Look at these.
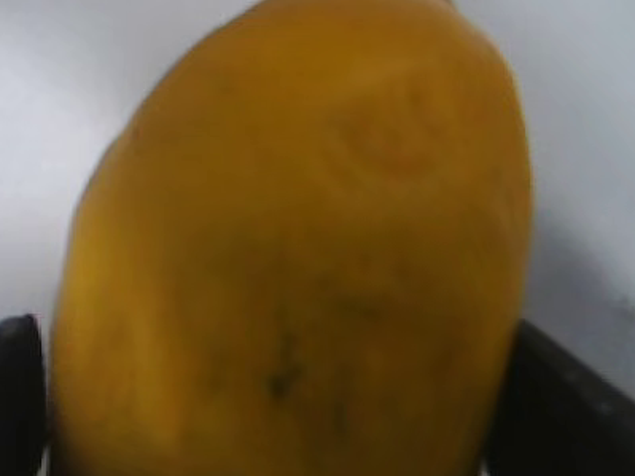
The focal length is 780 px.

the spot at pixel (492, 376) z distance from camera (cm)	10.2
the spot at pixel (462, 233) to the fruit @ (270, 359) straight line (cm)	2.8
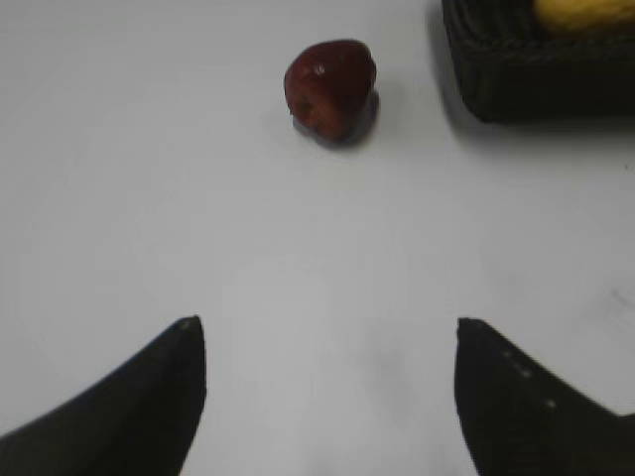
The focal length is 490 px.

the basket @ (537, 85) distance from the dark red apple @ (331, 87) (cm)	15.3
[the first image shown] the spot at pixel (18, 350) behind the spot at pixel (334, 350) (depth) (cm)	2.1
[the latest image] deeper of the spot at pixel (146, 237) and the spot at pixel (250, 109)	spot at pixel (250, 109)
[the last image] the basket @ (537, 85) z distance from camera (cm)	36.6
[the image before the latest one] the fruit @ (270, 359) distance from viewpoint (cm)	8.3
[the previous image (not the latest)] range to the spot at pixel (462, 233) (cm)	9.4
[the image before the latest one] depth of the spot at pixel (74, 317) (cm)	8.9
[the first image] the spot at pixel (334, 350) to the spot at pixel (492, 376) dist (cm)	2.7
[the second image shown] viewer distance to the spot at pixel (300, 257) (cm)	37.4
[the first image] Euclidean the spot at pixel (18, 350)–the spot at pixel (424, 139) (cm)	6.1
